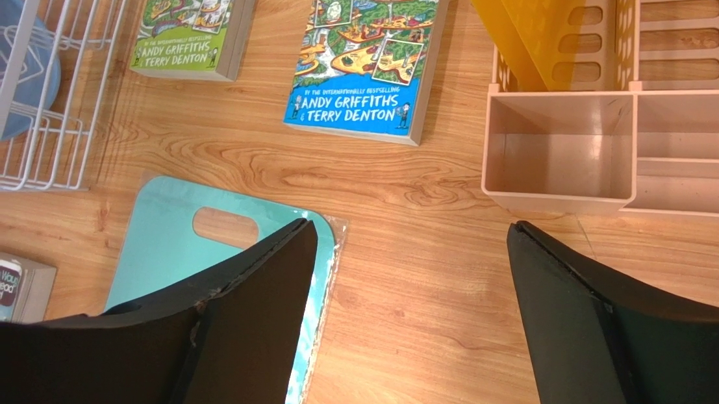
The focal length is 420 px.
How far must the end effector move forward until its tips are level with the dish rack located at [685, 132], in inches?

5 inches

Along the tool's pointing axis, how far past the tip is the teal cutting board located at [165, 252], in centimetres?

13 centimetres

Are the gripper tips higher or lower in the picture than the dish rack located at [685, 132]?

Lower

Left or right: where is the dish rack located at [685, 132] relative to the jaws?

Right

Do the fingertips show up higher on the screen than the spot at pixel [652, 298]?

Yes

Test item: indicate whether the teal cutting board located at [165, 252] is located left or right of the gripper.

Left

